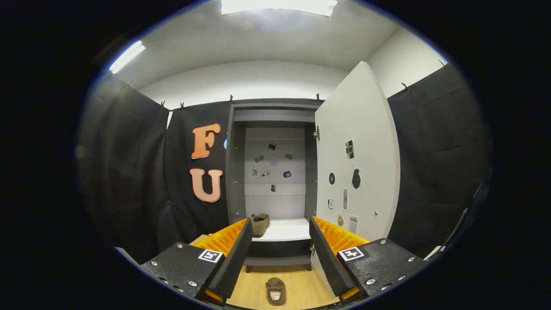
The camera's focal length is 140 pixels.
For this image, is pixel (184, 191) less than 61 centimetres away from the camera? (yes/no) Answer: No
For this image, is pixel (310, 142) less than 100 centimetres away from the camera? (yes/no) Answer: Yes
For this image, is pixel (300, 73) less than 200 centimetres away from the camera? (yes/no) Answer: Yes
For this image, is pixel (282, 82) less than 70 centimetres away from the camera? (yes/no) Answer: No
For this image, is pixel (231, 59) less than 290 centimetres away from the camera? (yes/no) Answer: Yes
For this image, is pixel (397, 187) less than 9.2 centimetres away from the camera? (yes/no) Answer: No
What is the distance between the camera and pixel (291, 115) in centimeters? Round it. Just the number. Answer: 56
